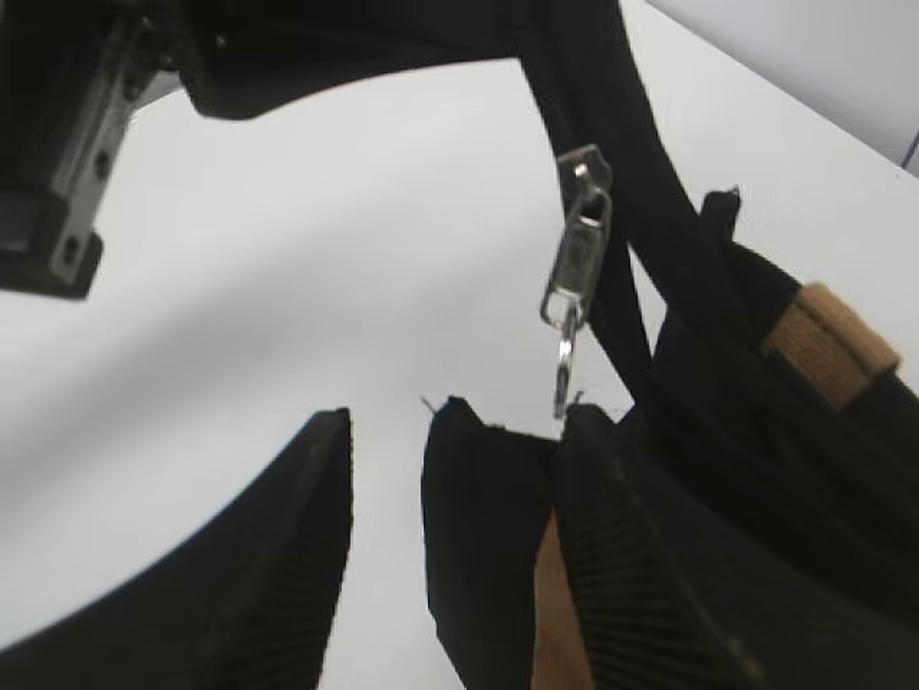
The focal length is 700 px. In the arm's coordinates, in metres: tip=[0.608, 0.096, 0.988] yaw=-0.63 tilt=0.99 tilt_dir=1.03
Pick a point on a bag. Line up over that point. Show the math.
Bag: pixel (483, 548)
Going straight down, the gripper lands at: (486, 558)
Offset right in the image ≈ -0.001 m
Offset up in the image ≈ 0.003 m
Image right, in the arm's axes = (cos(yaw), sin(yaw)) = (cos(-0.63), sin(-0.63)) = (0.808, -0.589)
Image up, in the arm's axes = (-sin(yaw), cos(yaw)) = (0.589, 0.808)
Move = offset right × image right + offset up × image up = -0.001 × (0.808, -0.589) + 0.003 × (0.589, 0.808) = (0.001, 0.003) m
New position = tip + move = (0.608, 0.096) + (0.001, 0.003) = (0.609, 0.099) m
Length of the move = √(0.001² + 0.003²) = 0.003 m
Already lined up (within 0.02 m)? 0.003 < 0.02, so yes
